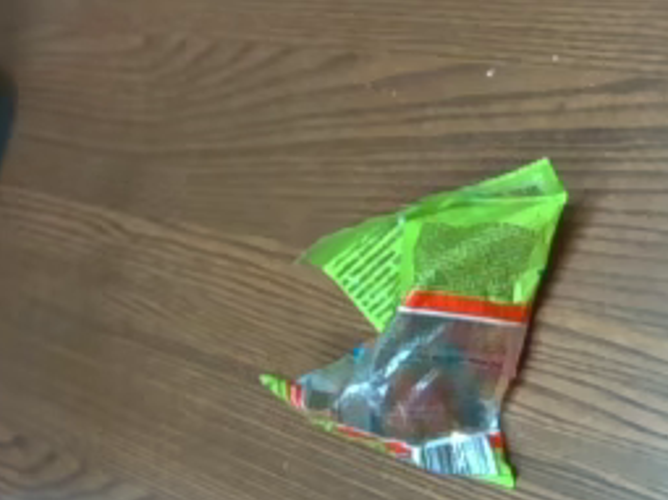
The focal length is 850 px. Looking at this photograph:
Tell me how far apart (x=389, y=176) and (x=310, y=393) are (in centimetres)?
12.8

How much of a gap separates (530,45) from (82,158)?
34.2cm

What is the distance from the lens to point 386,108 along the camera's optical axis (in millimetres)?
495

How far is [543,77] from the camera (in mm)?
438

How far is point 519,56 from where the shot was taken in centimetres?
44.9

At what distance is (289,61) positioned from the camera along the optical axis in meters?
0.548

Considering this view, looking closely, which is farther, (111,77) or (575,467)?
(111,77)

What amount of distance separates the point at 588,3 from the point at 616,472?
0.782 feet

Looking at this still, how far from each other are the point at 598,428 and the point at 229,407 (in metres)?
0.228

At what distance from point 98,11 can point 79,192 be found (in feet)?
0.448

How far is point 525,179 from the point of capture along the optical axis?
1.262ft

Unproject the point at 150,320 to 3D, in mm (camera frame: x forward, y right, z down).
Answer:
(570, -111, 46)

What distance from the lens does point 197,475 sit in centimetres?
51.8

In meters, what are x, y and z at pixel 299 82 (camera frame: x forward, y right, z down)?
(0.539, -0.017, -0.101)

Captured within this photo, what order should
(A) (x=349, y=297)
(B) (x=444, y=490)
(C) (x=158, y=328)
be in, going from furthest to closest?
(C) (x=158, y=328)
(A) (x=349, y=297)
(B) (x=444, y=490)

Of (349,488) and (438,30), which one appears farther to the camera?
(438,30)

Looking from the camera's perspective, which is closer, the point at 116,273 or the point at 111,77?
the point at 116,273

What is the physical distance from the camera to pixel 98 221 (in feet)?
2.040

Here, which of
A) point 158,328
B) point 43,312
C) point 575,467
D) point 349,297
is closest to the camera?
point 575,467

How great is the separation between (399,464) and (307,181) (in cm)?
17.7

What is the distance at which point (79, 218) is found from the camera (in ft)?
2.080

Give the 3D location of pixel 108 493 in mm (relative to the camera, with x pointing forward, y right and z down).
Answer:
(558, -136, 153)

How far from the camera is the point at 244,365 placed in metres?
0.515
